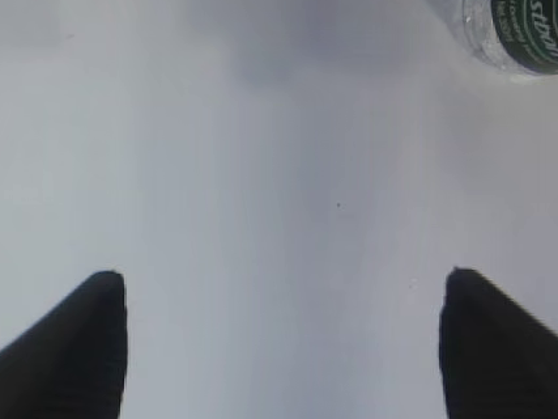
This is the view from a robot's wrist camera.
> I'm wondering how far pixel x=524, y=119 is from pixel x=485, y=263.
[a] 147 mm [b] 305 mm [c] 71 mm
c
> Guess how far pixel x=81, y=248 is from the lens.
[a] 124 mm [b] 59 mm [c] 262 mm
c
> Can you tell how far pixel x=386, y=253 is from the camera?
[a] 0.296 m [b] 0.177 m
a
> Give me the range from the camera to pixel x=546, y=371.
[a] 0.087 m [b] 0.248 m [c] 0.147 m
a
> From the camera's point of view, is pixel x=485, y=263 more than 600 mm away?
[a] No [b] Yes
a
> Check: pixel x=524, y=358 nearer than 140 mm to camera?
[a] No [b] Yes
b
